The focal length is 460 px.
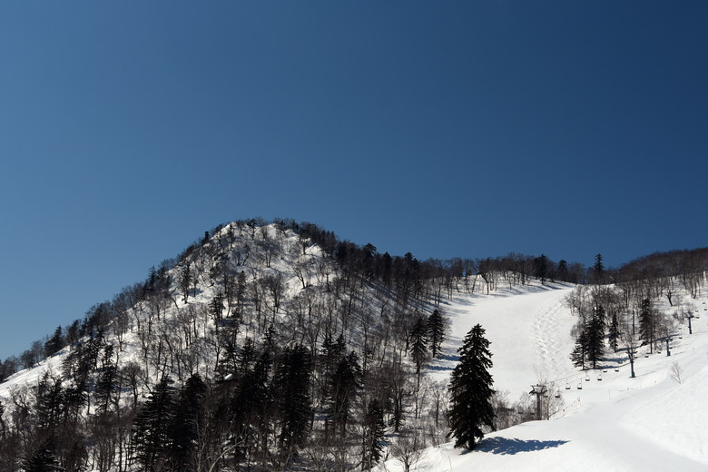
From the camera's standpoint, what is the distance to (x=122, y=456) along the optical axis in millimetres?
57889

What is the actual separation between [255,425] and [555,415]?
126 feet

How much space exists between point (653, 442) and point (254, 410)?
42.8 meters

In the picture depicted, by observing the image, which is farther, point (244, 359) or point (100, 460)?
point (244, 359)

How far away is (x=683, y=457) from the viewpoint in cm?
2526

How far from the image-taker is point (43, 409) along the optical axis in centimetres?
7110

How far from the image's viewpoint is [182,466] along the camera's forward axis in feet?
149

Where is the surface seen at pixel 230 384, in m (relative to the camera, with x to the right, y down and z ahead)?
(-17.60, 20.85, 64.51)

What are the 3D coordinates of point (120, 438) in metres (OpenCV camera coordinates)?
(-30.44, 26.26, 59.01)

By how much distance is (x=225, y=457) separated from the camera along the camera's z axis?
54995 millimetres

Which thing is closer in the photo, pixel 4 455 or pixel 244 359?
pixel 4 455

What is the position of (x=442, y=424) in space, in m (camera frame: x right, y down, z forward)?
(11.64, 25.05, 61.85)

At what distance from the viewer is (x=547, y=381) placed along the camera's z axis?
78.7m

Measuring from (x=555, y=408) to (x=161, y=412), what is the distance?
49951 millimetres

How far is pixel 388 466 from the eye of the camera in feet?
147

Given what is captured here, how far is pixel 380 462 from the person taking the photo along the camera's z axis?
46.2 metres

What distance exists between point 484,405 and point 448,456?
5523 mm

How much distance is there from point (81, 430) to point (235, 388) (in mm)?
25713

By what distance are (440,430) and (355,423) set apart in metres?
11.0

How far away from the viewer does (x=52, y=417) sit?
67.3 m
